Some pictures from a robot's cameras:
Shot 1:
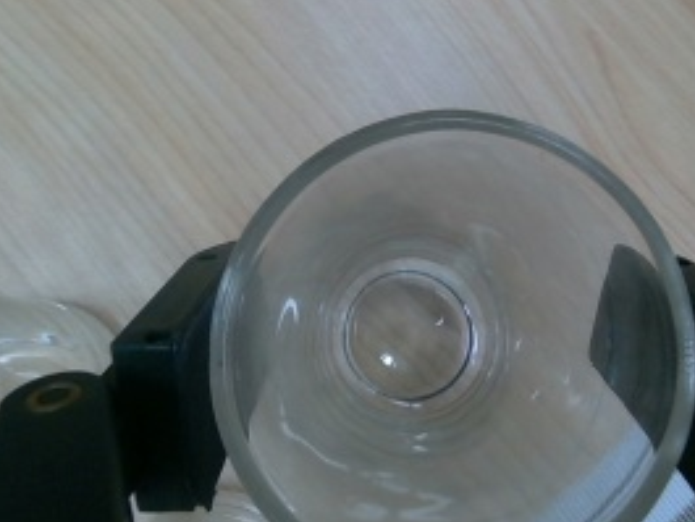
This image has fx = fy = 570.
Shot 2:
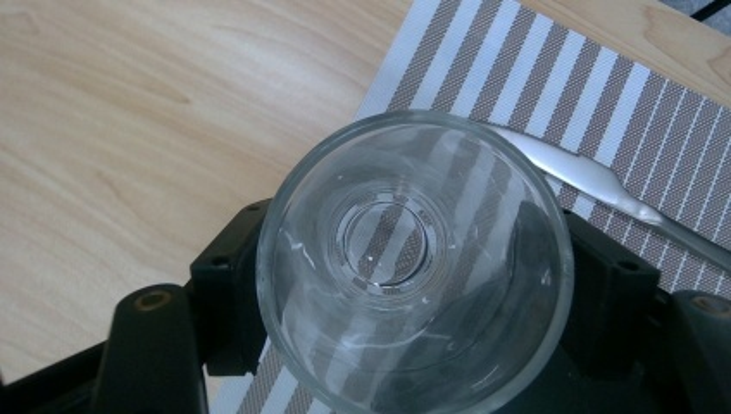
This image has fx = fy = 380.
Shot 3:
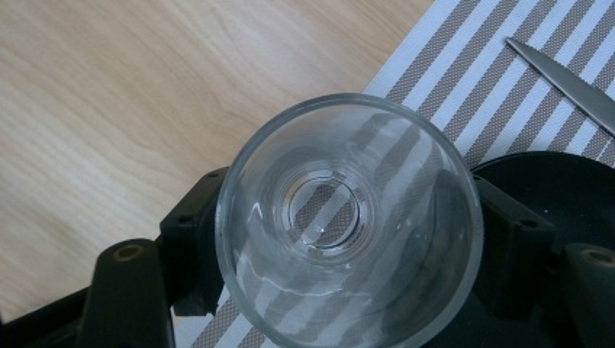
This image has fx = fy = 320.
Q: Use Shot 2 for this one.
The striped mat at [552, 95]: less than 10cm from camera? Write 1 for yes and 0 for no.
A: 0
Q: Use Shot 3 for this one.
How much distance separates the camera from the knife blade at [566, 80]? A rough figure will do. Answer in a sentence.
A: The knife blade at [566, 80] lies at roughly 23cm from the camera.
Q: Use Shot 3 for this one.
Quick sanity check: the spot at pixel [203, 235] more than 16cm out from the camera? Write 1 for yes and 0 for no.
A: 0
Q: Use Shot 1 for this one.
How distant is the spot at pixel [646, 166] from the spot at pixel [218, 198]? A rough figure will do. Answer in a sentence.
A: The 3D distance between the spot at pixel [218, 198] and the spot at pixel [646, 166] comes to 15cm.
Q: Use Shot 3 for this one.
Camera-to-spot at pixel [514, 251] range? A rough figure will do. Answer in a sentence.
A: From the lens, the spot at pixel [514, 251] is about 7cm away.
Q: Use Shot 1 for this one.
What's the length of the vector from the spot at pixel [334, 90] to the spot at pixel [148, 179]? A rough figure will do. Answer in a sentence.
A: A string stretched from the spot at pixel [334, 90] to the spot at pixel [148, 179] would measure 7cm.
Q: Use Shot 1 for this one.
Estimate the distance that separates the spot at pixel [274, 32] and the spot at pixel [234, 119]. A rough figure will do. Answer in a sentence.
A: From the spot at pixel [274, 32] to the spot at pixel [234, 119] it is 4cm.
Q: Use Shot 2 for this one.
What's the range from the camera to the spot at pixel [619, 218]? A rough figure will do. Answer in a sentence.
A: The spot at pixel [619, 218] is at a depth of 22cm.
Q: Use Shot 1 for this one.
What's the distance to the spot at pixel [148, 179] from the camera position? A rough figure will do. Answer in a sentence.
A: The distance between the lens and the spot at pixel [148, 179] is 20cm.
